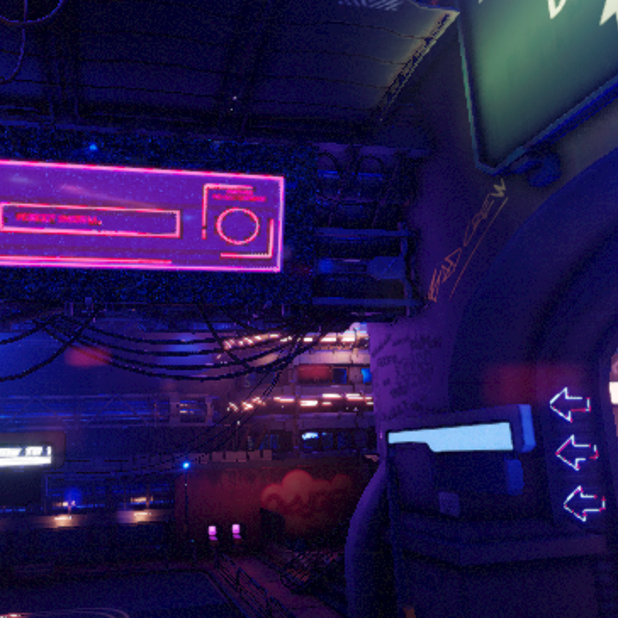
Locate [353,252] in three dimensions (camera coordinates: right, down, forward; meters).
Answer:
(1.24, -1.69, 17.63)

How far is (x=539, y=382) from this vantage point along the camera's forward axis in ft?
55.3

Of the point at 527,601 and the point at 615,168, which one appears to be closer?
the point at 615,168

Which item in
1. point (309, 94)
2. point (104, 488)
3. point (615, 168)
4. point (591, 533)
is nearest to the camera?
point (615, 168)

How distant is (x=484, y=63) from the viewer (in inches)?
569

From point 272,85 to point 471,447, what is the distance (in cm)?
987

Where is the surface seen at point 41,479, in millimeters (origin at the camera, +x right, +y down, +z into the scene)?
(-6173, 3925, 11377)

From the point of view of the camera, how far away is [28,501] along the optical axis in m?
11.2

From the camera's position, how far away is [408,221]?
1863cm

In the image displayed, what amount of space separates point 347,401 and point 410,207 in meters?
23.2

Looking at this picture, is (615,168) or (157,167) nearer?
(615,168)

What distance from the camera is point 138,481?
34283 mm

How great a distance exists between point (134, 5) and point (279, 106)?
4720 mm

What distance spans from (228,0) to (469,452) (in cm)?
1051

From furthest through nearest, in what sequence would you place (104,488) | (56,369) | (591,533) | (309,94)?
(56,369) → (104,488) → (591,533) → (309,94)

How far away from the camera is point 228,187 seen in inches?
592

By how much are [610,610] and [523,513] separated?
3.58 meters

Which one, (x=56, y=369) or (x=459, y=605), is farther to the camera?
(x=56, y=369)

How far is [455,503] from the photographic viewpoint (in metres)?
15.6

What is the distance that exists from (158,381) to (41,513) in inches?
573

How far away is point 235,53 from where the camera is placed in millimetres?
12759

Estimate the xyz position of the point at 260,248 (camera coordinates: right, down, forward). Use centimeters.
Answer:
(-146, -164, 1542)

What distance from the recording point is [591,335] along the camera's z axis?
17.4m
